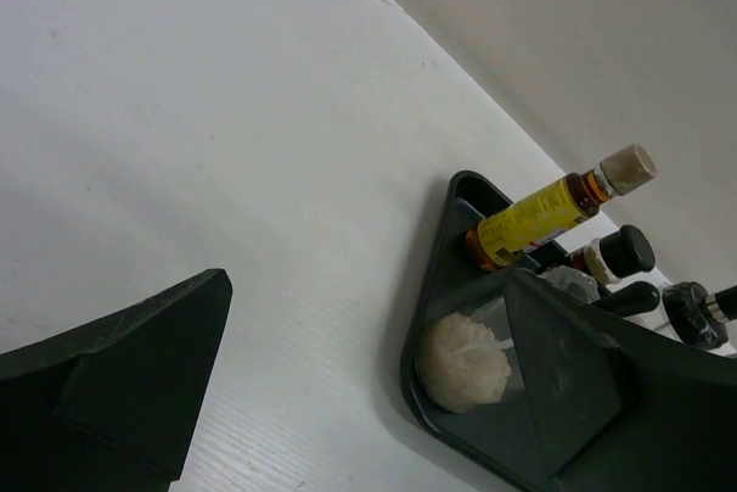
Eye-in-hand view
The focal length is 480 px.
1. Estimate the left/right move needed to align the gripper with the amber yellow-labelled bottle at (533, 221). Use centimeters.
Looks like 12.1 cm right.
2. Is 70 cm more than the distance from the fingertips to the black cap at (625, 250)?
yep
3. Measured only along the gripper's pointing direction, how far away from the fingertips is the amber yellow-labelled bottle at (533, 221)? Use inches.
About 5.9 in along the axis.
